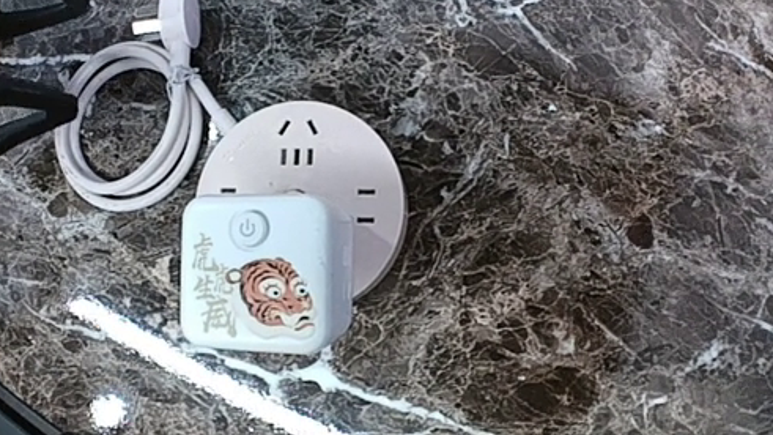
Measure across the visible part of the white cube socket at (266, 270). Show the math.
True size ≈ 5.5 cm
Endpoints: (266, 196), (266, 352)
Size in pixels = 352 - 196 = 156 px
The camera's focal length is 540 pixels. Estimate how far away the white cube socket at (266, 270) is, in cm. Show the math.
Distance from the camera = focal length × true size / size in pixels = 540 × 5.5 / 156 = 19.0 cm
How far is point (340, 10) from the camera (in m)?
0.289
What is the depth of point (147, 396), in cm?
28.1
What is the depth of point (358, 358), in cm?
26.2
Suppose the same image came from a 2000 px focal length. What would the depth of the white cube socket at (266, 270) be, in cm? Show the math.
Distance from the camera = focal length × true size / size in pixels = 2000 × 5.5 / 156 = 70.5 cm
